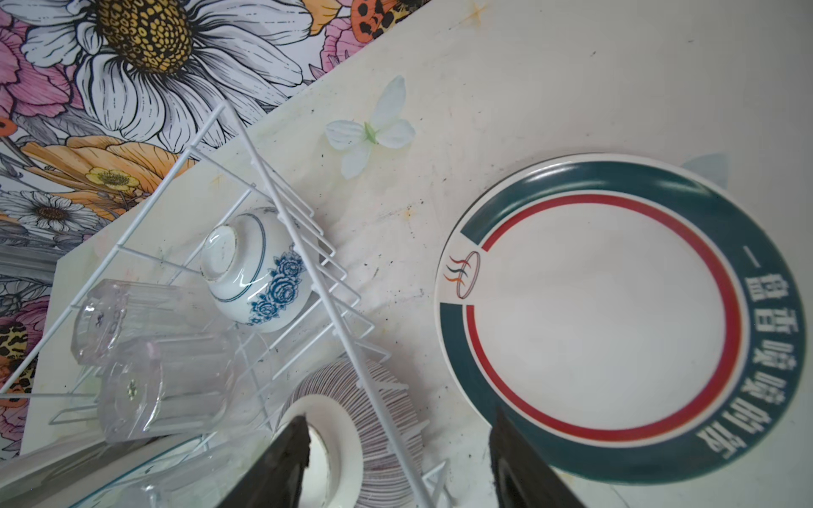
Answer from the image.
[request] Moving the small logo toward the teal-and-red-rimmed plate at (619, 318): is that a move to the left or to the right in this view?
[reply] right
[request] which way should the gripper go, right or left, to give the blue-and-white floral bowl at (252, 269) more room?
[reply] right
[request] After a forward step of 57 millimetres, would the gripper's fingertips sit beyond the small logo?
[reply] no
